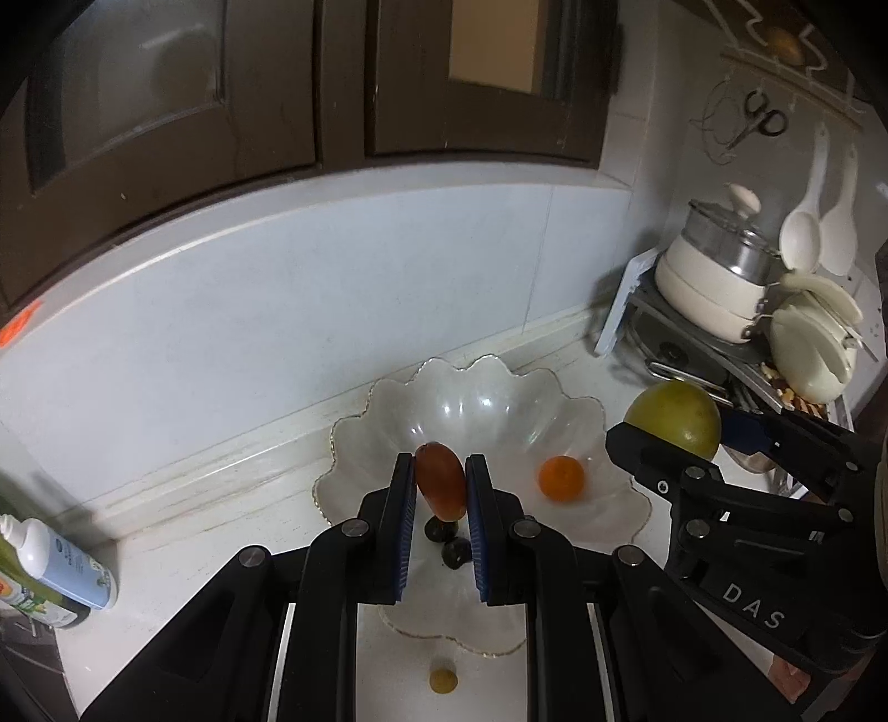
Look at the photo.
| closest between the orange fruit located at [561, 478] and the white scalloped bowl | orange fruit |
